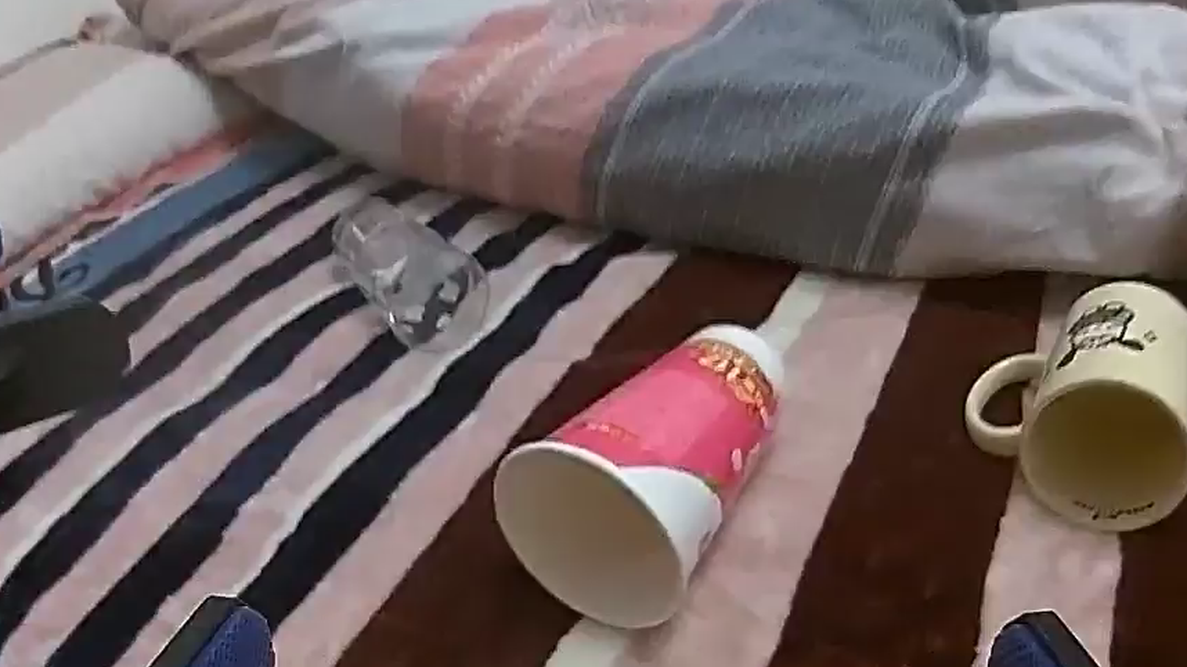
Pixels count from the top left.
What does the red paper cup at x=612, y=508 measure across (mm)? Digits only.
66
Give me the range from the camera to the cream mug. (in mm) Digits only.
335
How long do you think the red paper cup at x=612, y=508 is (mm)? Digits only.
124
